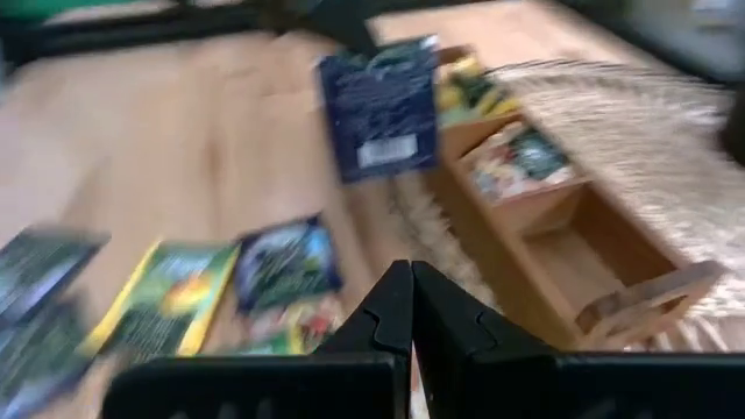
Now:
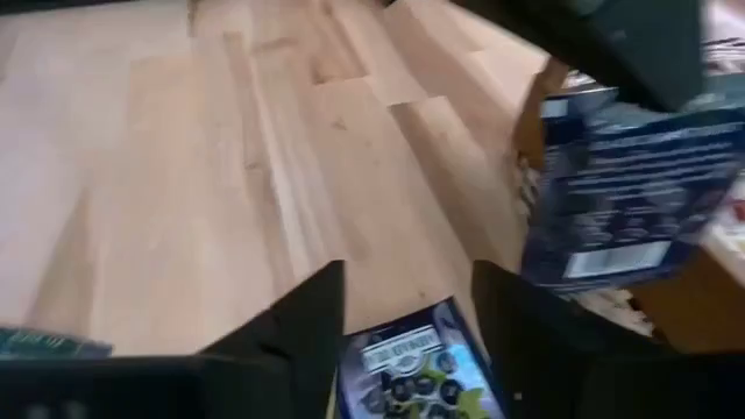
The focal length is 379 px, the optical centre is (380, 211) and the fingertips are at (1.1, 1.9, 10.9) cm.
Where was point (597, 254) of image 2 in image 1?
[375, 147]
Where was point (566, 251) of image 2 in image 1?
[354, 149]
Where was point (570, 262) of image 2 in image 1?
[360, 156]
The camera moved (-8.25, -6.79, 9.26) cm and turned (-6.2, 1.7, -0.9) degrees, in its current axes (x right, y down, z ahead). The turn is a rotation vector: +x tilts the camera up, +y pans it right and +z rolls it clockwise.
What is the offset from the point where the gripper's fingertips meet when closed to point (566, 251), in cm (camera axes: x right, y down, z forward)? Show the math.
Same point in image 1: (354, 149)
Lens distortion: small
Corrected for the turn = (354, 149) rotated by (6.2, -1.7, 0.9) degrees = (343, 105)
Shift in x = 343 - 566 = -223 px
Pixels from centre = 343 - 380 = -37 px
Depth = (focal length * move right - pixels from centre * move ahead) / shift = (379 * (-8.25) - (-37) * 9.26) / (-223) = (-3126.75 - (-342.62)) / (-223) = -2784.13 / (-223) = 12.5 cm
Right of the camera = (x - centre x) * depth / focal length = (566 - 380) * 12.5 / 379 = 6.1 cm
Down from the camera = (y - centre y) * depth / focal length = (251 - 211) * 12.5 / 379 = 1.3 cm
Offset = (right, down, depth) - fingertips = (6.1, 1.3, 12.5) - (1.1, 1.9, 10.9) = (5.0, -0.6, 1.6) cm
If I closed now, would that point be between the fingertips? no
